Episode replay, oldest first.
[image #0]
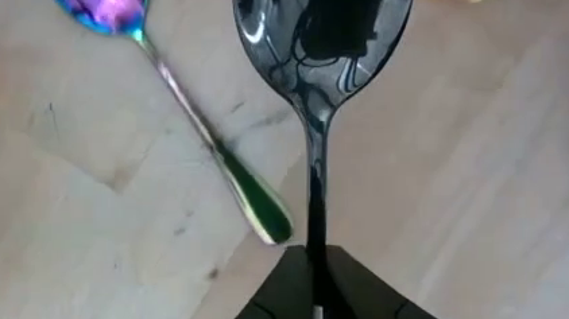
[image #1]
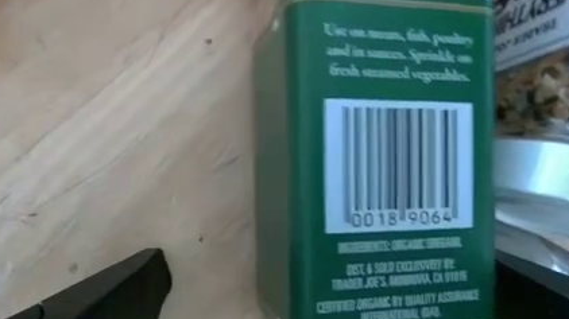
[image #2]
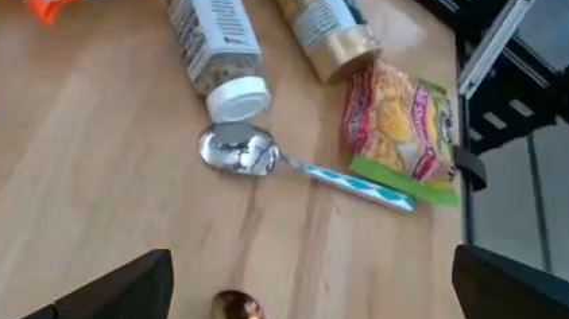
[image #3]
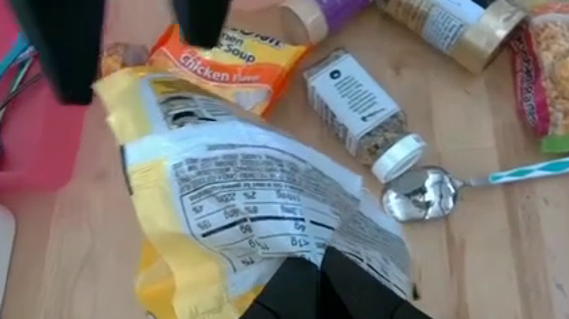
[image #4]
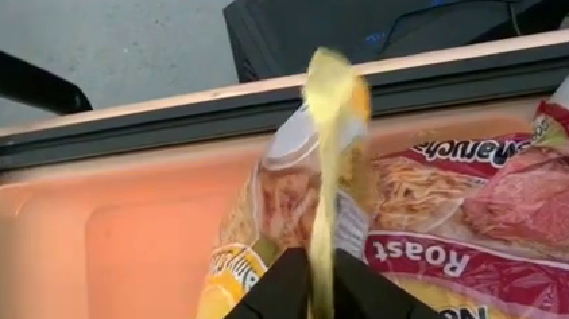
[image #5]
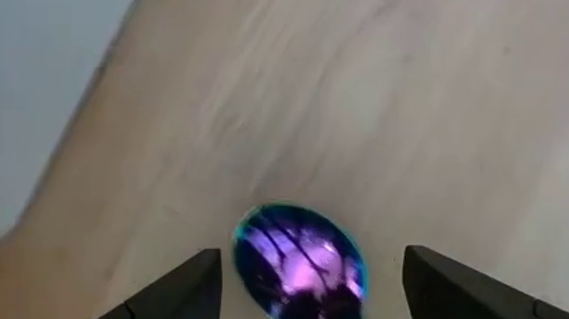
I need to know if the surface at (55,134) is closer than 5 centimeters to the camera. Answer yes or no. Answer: No
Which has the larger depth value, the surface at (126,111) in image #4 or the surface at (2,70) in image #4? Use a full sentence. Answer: When the surface at (126,111) in image #4 and the surface at (2,70) in image #4 are compared by camera distance, the farther is the surface at (2,70) in image #4.
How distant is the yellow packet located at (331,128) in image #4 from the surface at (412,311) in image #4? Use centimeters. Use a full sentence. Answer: distance from the surface at (412,311) in image #4 to the yellow packet located at (331,128) in image #4 is roughly 4.8 centimeters
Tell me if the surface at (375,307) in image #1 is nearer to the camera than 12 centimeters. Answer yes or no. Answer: Yes
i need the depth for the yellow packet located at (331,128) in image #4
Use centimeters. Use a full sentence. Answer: From where the picture was taken, the yellow packet located at (331,128) in image #4 is about 10.5 centimeters away.
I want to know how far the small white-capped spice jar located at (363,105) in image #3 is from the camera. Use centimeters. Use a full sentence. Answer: From where the picture was taken, the small white-capped spice jar located at (363,105) in image #3 is about 33.4 centimeters away.
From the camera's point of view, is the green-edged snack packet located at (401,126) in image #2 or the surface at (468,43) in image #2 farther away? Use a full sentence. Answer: Of the two, the surface at (468,43) in image #2 and the green-edged snack packet located at (401,126) in image #2, the farther is the surface at (468,43) in image #2.
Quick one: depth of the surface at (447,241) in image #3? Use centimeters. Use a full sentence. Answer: The picture puts the surface at (447,241) in image #3 at a depth of 33.6 centimeters.
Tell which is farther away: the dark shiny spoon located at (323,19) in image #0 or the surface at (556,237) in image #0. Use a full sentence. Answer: For the dark shiny spoon located at (323,19) in image #0 versus the surface at (556,237) in image #0, the deeper object is the surface at (556,237) in image #0.
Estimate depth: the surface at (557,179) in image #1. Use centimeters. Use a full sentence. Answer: Along the camera's viewing axis, the surface at (557,179) in image #1 is 8.7 centimeters out.
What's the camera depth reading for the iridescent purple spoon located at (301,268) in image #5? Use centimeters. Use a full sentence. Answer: The iridescent purple spoon located at (301,268) in image #5 appears at a camera distance of 11.1 centimeters.
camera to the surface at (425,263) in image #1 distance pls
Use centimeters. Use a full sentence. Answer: Looking through the camera, the surface at (425,263) in image #1 is about 7.5 centimeters away.
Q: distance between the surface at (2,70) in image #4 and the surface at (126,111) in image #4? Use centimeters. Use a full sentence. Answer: Measured in 3D, the distance from the surface at (2,70) in image #4 to the surface at (126,111) in image #4 is 13.1 centimeters.
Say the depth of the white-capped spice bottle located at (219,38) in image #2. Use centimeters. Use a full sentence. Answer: The z-distance from the camera to the white-capped spice bottle located at (219,38) in image #2 is 29.4 centimeters.
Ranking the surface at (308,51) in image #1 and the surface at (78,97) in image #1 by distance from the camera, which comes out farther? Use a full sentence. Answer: Measured from the camera, the farther of the surface at (308,51) in image #1 and the surface at (78,97) in image #1 is the surface at (78,97) in image #1.
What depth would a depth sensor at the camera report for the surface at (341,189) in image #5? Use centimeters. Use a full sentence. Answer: The z-distance from the camera to the surface at (341,189) in image #5 is 12.0 centimeters.
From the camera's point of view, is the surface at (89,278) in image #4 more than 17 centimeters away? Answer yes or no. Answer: Yes
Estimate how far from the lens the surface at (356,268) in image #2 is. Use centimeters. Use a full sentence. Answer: Looking through the camera, the surface at (356,268) in image #2 is about 33.9 centimeters away.
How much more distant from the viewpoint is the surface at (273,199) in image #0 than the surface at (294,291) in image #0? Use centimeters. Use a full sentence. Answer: The distance from the camera to the surface at (273,199) in image #0 minus the distance to the surface at (294,291) in image #0 comes out to 8.4 centimeters.
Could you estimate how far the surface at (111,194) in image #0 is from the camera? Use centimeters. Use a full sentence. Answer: The surface at (111,194) in image #0 has a depth from the camera of 15.9 centimeters.
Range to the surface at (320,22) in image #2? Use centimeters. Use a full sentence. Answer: The camera is separated from the surface at (320,22) in image #2 by 37.1 centimeters.
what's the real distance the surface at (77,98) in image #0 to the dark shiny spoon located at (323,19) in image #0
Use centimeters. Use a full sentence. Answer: The vector from the surface at (77,98) in image #0 to the dark shiny spoon located at (323,19) in image #0 has a length of 10.0 centimeters.
